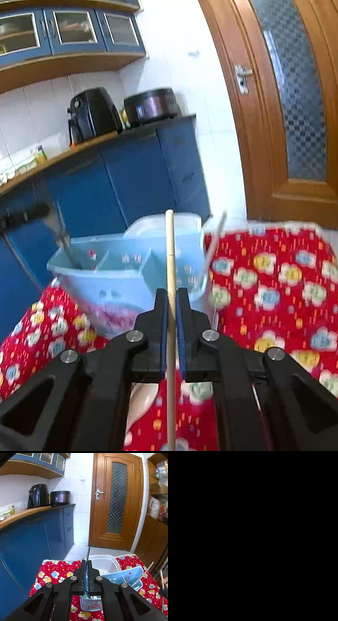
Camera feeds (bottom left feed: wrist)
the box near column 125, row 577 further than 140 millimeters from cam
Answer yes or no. yes
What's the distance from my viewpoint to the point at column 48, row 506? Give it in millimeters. 630 millimeters
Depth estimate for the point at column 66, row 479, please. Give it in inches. 42.9 inches
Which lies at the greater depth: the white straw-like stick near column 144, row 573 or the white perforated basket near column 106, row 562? the white perforated basket
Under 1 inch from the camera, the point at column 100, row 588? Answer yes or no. no
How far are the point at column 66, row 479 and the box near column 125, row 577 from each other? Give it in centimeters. 148.8 centimeters
